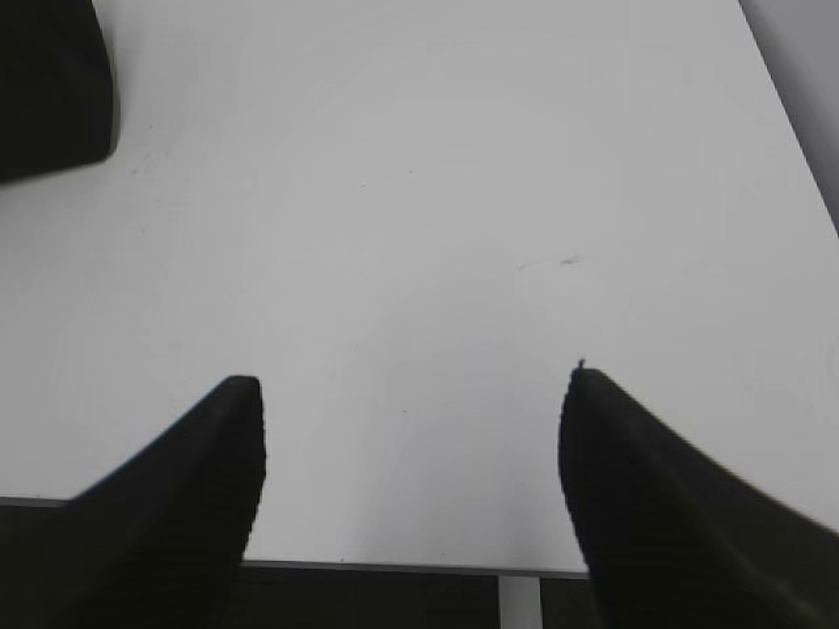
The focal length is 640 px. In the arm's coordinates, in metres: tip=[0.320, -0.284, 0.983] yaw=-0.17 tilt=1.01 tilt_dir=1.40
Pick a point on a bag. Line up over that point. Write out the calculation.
Bag: at (46, 85)
Spot straight below the gripper: (405, 603)
Offset right in the image ≈ -0.221 m
Offset up in the image ≈ 0.285 m
Image right, in the arm's axes = (cos(yaw), sin(yaw)) = (cos(-0.17), sin(-0.17)) = (0.986, -0.169)
Image up, in the arm's axes = (-sin(yaw), cos(yaw)) = (0.169, 0.986)
Move = offset right × image right + offset up × image up = -0.221 × (0.986, -0.169) + 0.285 × (0.169, 0.986) = (-0.170, 0.318) m
Target = tip + move = (0.320, -0.284) + (-0.170, 0.318) = (0.150, 0.034) m
Length of the move = √((-0.170)² + 0.318²) = 0.361 m
Lined up to begin with (within 0.02 m)? 0.361 ≥ 0.02, so no
